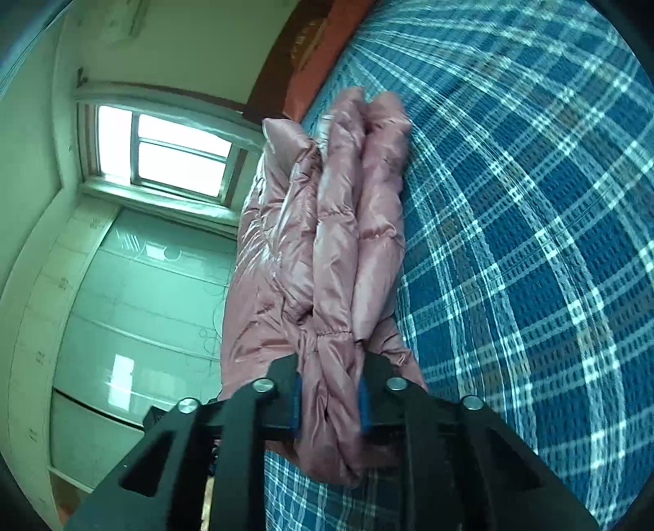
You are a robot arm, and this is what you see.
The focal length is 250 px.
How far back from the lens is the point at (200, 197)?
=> 2354 mm
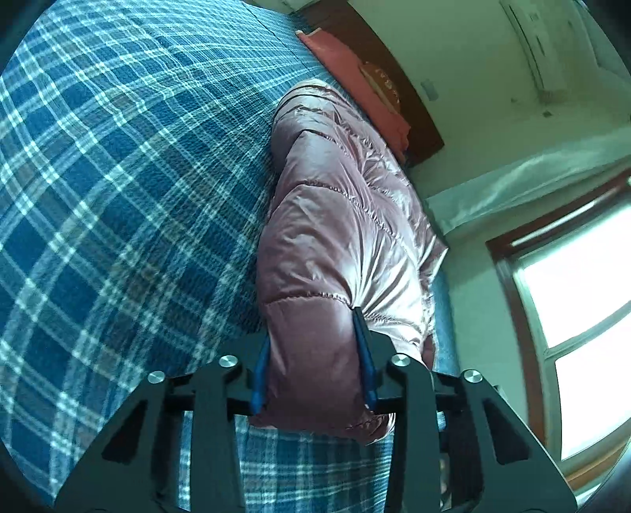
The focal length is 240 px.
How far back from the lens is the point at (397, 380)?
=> 72 mm
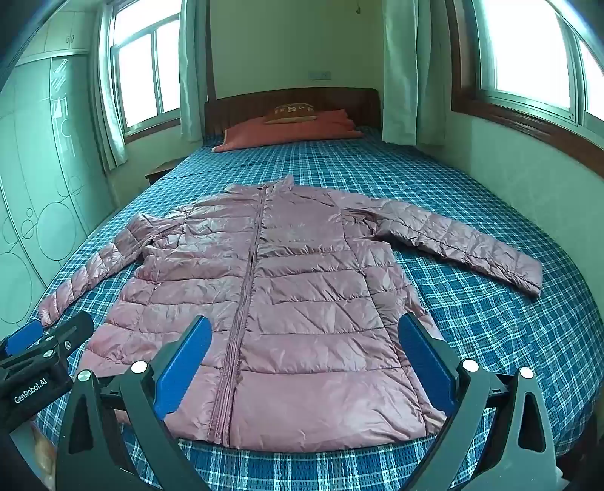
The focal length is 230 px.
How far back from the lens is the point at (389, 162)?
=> 913 mm
